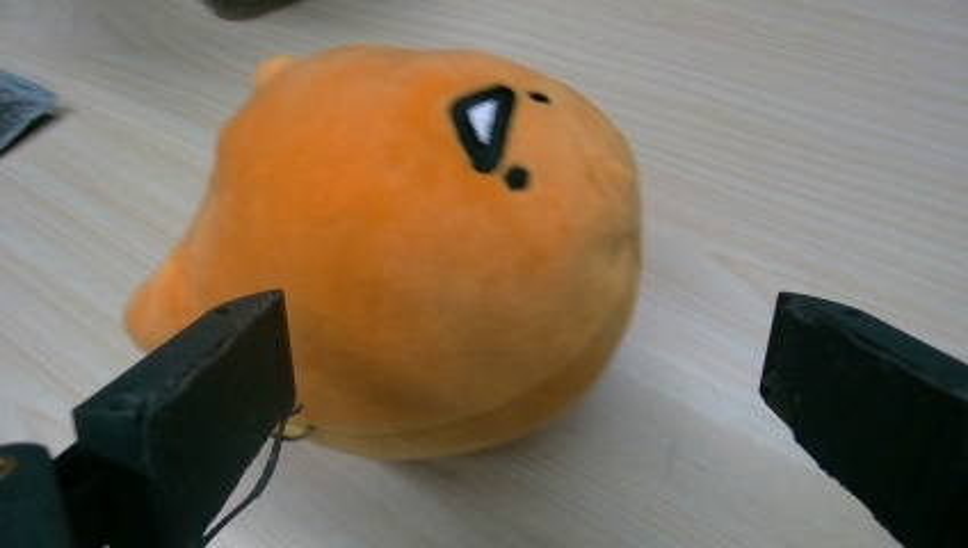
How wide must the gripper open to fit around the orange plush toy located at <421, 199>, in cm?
I'd say 11.4 cm.
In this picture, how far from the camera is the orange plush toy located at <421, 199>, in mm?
Depth: 107 mm.
